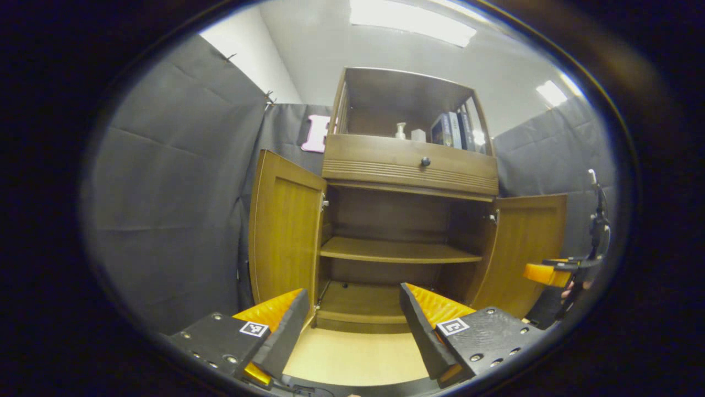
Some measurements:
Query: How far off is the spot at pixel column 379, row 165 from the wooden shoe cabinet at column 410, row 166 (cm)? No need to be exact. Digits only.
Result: 9
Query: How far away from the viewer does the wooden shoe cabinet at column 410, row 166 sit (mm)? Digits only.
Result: 488
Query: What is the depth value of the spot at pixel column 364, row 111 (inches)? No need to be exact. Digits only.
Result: 34
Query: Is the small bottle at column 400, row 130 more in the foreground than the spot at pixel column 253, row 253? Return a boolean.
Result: false
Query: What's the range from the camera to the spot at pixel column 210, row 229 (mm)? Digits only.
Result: 678
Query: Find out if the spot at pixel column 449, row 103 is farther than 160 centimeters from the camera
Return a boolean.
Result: false
